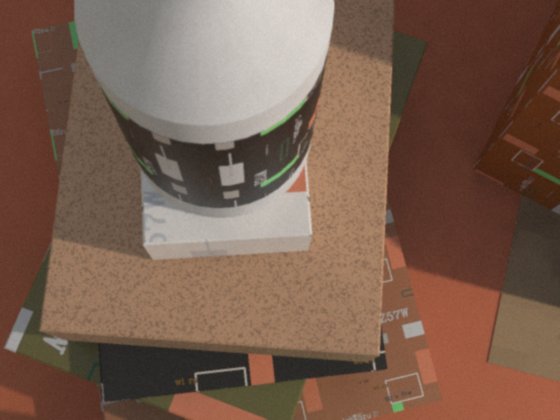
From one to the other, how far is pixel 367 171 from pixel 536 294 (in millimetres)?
159

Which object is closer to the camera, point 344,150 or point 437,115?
point 344,150

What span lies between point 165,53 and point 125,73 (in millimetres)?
14

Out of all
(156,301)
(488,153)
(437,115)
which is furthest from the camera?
(437,115)

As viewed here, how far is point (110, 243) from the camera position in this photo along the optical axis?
33.0 cm

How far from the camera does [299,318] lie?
325 mm

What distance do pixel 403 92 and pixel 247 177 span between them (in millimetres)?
169

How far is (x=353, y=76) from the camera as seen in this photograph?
13.72 inches

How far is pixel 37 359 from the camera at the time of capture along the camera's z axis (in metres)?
0.371

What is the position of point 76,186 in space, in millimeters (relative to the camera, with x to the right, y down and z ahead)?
(-80, -9, 335)

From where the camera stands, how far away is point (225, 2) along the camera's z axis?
0.185m

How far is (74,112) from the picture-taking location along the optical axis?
0.342m

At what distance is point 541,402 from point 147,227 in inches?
9.55

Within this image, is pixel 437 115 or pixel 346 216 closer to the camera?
pixel 346 216

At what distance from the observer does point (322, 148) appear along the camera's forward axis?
34.1 cm

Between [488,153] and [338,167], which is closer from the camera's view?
[338,167]

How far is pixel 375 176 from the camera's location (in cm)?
33.9

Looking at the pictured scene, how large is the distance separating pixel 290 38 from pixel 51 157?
28.9 cm

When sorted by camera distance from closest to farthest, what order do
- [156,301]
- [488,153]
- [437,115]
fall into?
1. [156,301]
2. [488,153]
3. [437,115]

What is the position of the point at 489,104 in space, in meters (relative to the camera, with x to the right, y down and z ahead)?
(0.116, -0.058, 0.473)

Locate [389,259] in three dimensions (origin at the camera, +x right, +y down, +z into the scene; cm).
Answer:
(5.4, 2.4, 42.4)

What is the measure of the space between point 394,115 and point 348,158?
0.230ft

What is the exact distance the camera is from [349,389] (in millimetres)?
409
